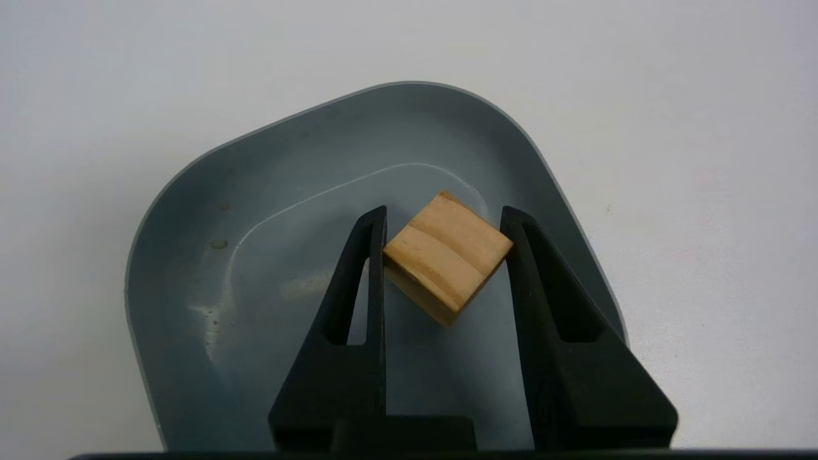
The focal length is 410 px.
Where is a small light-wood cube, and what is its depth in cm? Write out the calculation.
Position in the image: (447, 251)
Edge pixels: (409, 296), (476, 215)
Size in the image = sqrt((476 - 409)**2 + (296 - 215)**2) = 105 px
Physical size ~ 2.9 cm
Depth = focal length * physical size / size in the image = 410 * 2.9 / 105 = 11.3 cm
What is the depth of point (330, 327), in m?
0.084
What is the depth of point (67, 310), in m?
0.147
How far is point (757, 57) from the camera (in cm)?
16.8
